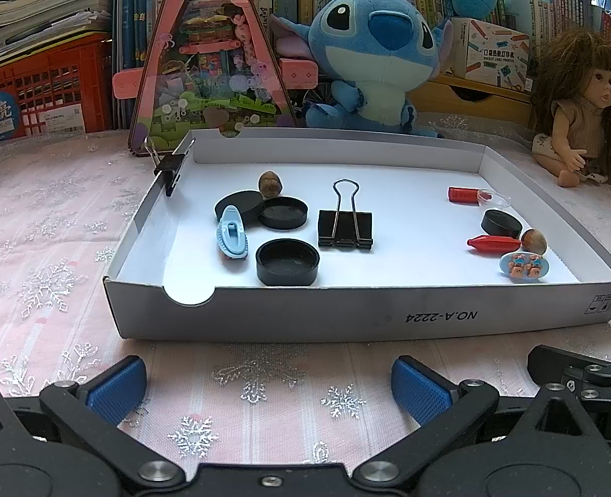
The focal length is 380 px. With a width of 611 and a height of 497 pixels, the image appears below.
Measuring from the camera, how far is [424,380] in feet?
0.379

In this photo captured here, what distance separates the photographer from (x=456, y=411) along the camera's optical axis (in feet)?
0.259

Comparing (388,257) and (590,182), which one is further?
(590,182)

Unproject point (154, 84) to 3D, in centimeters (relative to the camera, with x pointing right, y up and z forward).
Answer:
(-15.3, 17.4, 34.5)

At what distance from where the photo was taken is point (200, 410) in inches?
5.30

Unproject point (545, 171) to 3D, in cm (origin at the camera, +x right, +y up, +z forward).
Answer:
(33.2, 11.0, 43.7)

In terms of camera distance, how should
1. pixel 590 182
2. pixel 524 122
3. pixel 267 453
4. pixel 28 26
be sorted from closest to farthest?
pixel 267 453, pixel 28 26, pixel 590 182, pixel 524 122

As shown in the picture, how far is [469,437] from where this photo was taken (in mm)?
74

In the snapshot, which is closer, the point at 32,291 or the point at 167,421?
the point at 167,421

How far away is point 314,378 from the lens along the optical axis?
0.500ft

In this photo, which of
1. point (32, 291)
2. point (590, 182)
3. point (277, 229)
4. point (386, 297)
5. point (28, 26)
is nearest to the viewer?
point (386, 297)

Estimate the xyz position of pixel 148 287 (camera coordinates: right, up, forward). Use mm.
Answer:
(-62, -15, 141)

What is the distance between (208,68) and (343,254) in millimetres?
261

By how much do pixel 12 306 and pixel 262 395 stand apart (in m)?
0.154

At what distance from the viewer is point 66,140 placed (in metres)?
0.404

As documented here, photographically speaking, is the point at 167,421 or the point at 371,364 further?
the point at 371,364

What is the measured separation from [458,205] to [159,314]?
0.844 feet

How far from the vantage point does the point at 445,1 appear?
46.8 centimetres

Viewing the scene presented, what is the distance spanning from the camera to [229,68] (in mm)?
359

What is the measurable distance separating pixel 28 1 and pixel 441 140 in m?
0.529

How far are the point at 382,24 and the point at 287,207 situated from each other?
23.4cm

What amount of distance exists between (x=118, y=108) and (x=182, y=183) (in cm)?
24.0

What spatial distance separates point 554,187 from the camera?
39.1 centimetres
